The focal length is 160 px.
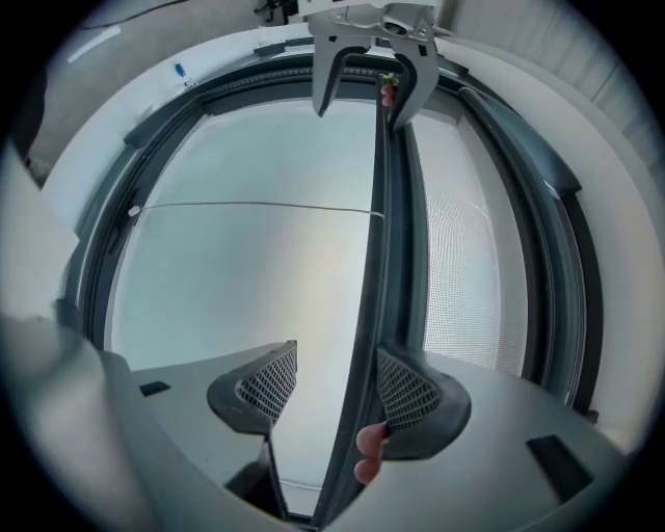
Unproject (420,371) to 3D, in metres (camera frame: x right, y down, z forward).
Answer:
(0.043, 0.053, 0.065)

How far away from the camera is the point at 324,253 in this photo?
7.87 inches

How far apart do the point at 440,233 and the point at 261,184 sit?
289 millimetres

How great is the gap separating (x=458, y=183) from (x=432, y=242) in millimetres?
157

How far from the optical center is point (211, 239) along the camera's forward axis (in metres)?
0.200

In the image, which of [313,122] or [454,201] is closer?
[454,201]

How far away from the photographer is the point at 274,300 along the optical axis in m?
0.173

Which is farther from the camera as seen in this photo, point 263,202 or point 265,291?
point 263,202

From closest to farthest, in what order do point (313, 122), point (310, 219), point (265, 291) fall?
1. point (265, 291)
2. point (310, 219)
3. point (313, 122)

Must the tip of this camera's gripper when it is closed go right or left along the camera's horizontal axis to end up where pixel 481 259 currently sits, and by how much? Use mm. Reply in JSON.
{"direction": "right", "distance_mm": 245}

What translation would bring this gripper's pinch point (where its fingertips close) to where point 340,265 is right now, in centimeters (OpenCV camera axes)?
(1.3, -5.4, 9.0)

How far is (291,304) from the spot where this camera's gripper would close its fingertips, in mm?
82

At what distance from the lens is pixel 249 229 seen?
20.3cm

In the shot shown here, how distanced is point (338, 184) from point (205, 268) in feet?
0.771

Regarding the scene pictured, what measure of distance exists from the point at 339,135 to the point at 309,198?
0.569ft

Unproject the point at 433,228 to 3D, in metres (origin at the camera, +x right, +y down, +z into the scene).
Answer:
(0.147, -0.058, 0.209)

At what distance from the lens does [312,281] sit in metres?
0.191

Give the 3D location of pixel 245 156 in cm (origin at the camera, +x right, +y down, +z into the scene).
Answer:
(-17.3, -21.2, 24.1)

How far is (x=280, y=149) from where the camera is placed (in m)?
0.243

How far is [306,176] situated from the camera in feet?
0.747

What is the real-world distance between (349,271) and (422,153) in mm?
277

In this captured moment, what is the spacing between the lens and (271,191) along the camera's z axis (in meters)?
0.219

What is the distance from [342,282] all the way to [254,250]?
12.4cm

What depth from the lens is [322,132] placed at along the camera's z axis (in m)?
0.259

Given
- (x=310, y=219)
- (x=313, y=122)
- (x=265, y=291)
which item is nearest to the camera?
(x=265, y=291)
